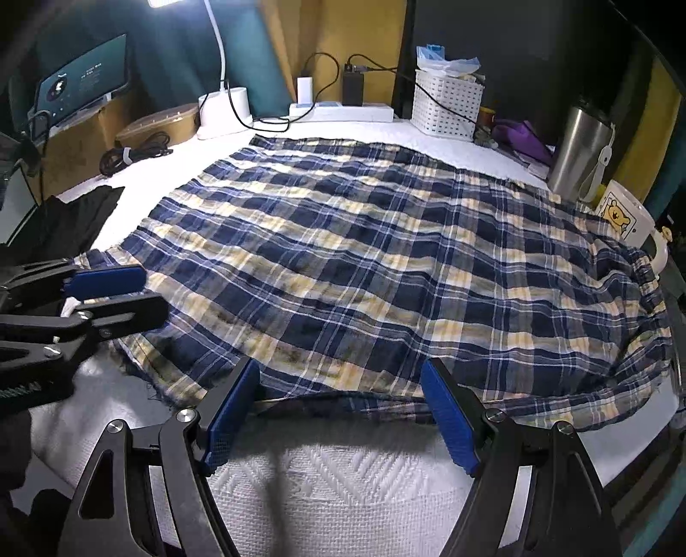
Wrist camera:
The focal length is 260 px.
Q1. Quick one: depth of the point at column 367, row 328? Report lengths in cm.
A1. 13.8

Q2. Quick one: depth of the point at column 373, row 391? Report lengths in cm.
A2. 11.8

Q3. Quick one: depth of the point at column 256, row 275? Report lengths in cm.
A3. 15.7

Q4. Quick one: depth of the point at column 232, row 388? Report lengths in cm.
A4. 8.6

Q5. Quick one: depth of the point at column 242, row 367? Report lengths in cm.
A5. 9.9

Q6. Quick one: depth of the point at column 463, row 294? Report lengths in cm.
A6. 15.5

